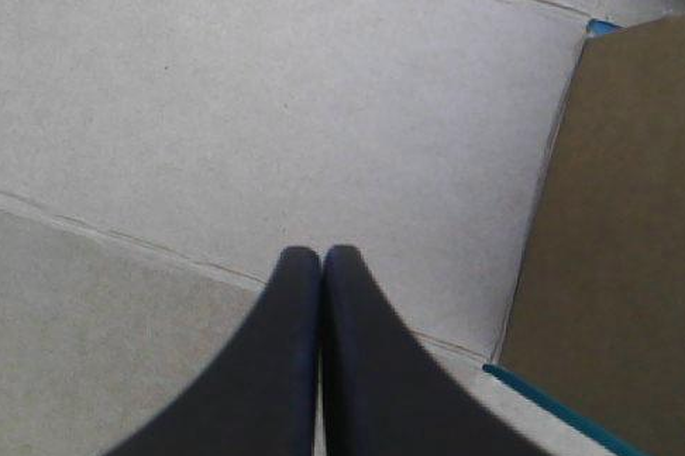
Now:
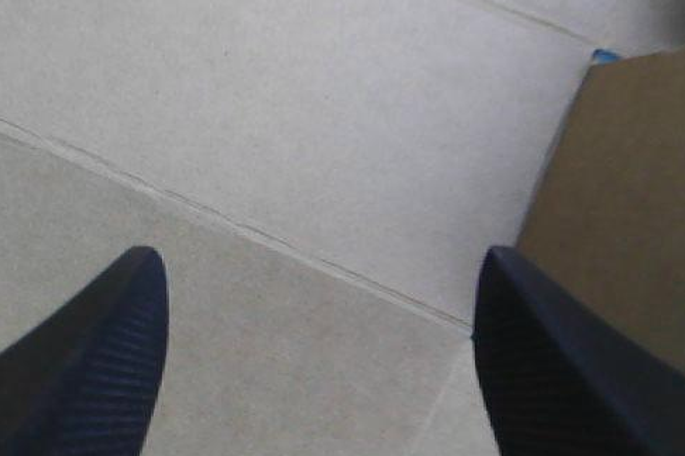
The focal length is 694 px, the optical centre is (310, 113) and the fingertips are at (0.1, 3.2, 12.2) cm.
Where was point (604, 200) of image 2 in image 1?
[619, 199]
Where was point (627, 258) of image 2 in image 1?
[656, 271]
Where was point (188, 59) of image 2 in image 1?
[123, 79]
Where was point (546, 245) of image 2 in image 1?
[557, 255]
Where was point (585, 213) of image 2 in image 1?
[599, 215]
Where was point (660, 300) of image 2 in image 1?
out of view
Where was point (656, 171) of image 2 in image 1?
[677, 160]
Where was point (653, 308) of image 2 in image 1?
out of view
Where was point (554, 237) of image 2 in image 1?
[566, 245]
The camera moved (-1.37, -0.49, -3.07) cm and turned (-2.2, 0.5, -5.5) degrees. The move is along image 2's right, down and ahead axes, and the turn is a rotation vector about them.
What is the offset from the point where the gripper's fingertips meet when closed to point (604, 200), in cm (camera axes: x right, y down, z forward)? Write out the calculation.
Same point in image 1: (619, 199)
Lens distortion: small
Without the rotation = (619, 199) rotated by (2.2, -0.5, 5.5) degrees = (602, 200)
Shift in x = 602 - 604 = -2 px, too small to triangulate
Depth ≈ 18.9 cm
Right of the camera = (x - centre x) × depth / focal length = (604 - 310) × 18.9 / 694 = 8.0 cm
Down from the camera = (y - centre y) × depth / focal length = (200 - 113) × 18.9 / 694 = 2.4 cm
Offset = (right, down, depth) - fingertips = (8.0, 2.4, 18.9) - (0.1, 3.2, 12.2) = (7.9, -0.8, 6.7) cm
Between the fingers? no
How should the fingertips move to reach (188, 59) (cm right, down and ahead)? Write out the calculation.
Same point in image 1: (123, 79)
Lens distortion: small
Without the rotation = (123, 79) rotated by (2.2, -0.5, 5.5) degrees = (121, 34)
Shift in x = 121 - 188 = -67 px
Pixels from centre = 121 - 310 = -189 px
Depth = (focal length × move right - pixels from centre × move ahead) / shift = (694 × (-1.37) - (-189) × (-3.07)) / (-67) = (-950.78 - 580.23) / (-67) = -1531.01 / (-67) = 22.9 cm
Right of the camera = (x - centre x) × depth / focal length = (188 - 310) × 22.9 / 694 = -4.0 cm
Down from the camera = (y - centre y) × depth / focal length = (59 - 113) × 22.9 / 694 = -1.8 cm
Offset = (right, down, depth) - fingertips = (-4.0, -1.8, 22.9) - (0.1, 3.2, 12.2) = (-4.1, -5.0, 10.7) cm
Between the fingers? no
